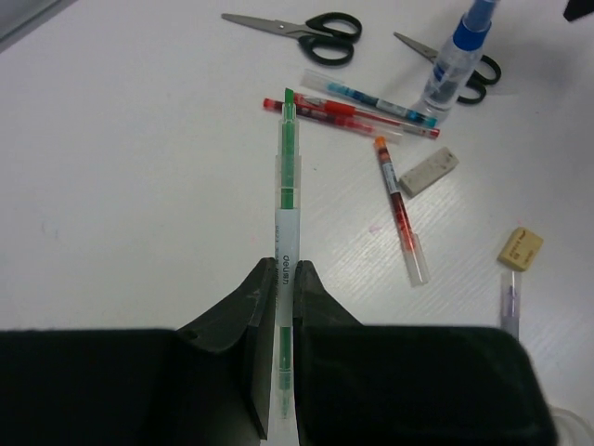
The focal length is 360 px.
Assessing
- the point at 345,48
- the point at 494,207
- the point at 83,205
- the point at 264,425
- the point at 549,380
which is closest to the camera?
the point at 264,425

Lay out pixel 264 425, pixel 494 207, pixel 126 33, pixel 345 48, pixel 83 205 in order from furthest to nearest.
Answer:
1. pixel 126 33
2. pixel 345 48
3. pixel 83 205
4. pixel 494 207
5. pixel 264 425

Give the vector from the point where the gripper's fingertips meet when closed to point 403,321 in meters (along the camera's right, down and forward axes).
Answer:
(0.093, 0.062, 0.153)

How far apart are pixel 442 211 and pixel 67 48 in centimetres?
44.1

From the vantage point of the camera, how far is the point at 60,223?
0.347 m

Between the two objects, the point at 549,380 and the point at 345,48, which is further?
the point at 345,48

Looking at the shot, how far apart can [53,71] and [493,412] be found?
1.655ft

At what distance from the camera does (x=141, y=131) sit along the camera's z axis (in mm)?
369

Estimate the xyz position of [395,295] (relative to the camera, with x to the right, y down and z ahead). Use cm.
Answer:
(8.2, 5.8, 30.9)

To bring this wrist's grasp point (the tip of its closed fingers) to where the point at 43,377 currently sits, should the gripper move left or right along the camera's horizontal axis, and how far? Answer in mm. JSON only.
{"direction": "left", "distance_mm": 17}

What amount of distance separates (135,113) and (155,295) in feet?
0.626

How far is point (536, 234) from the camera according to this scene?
31.5cm

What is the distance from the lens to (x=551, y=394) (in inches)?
11.06

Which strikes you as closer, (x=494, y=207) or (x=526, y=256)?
(x=526, y=256)

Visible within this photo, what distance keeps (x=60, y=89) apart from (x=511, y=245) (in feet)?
1.565

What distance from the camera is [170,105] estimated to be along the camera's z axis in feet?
1.231

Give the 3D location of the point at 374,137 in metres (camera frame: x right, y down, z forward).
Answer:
(0.072, -0.086, 0.350)

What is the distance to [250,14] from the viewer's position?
0.400m

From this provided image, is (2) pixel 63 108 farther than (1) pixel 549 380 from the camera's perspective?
Yes

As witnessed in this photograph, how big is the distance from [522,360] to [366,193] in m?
0.308

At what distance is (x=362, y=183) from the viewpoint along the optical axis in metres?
0.338

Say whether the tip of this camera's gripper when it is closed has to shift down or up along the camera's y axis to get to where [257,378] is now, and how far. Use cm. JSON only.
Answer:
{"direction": "down", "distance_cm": 2.0}

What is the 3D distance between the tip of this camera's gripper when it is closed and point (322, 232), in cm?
18.1

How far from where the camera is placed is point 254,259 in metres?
0.326

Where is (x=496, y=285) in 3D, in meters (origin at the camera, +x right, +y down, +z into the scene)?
(0.167, 0.049, 0.305)

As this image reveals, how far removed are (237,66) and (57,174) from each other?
214 millimetres

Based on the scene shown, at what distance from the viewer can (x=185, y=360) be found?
44 millimetres
